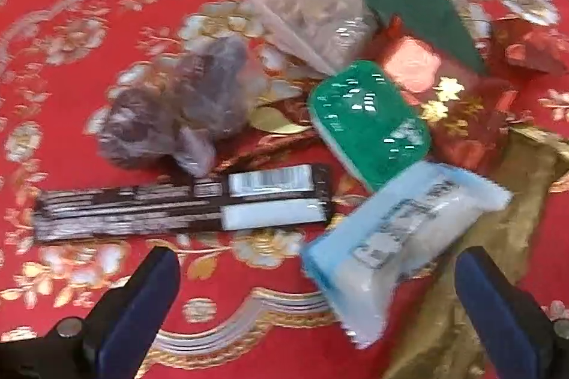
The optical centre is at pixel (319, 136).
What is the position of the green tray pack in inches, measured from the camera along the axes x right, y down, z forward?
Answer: (0.9, -0.5, 6.2)
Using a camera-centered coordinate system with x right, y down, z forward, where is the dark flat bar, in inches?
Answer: (-2.1, 0.9, 5.7)
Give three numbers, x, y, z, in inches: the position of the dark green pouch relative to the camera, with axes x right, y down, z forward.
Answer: (2.3, -3.1, 7.7)
